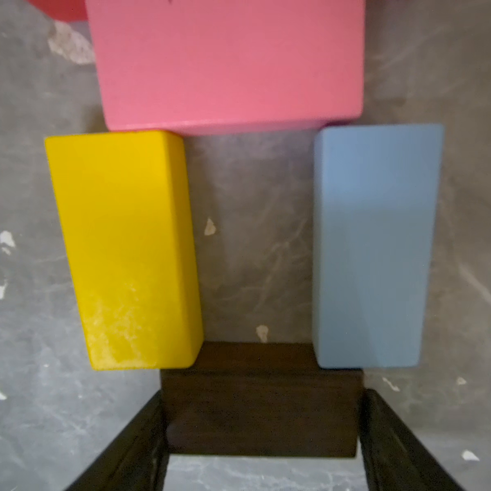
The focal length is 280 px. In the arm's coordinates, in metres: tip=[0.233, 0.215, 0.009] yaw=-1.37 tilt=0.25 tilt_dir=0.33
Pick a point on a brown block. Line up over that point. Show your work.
Brown block: pixel (259, 424)
Spot straight below the gripper: (262, 404)
Offset right in the picture ~ 0.000 m
Offset up in the picture ~ 0.004 m
Picture right, in the arm's axes = (cos(yaw), sin(yaw)) = (cos(-1.37), sin(-1.37)) = (0.199, -0.980)
Picture up, in the arm's axes = (-sin(yaw), cos(yaw)) = (0.980, 0.199)
Move = offset right * picture right + offset up * picture up = 0.000 * (0.199, -0.980) + 0.004 * (0.980, 0.199) = (0.004, 0.001) m
Goal = tip + move = (0.233, 0.215) + (0.004, 0.001) = (0.237, 0.216) m
Length of the move = sqrt(0.004**2 + 0.001**2) = 0.004 m
Lined up before the move (within 0.02 m)? 0.004 < 0.02, so yes
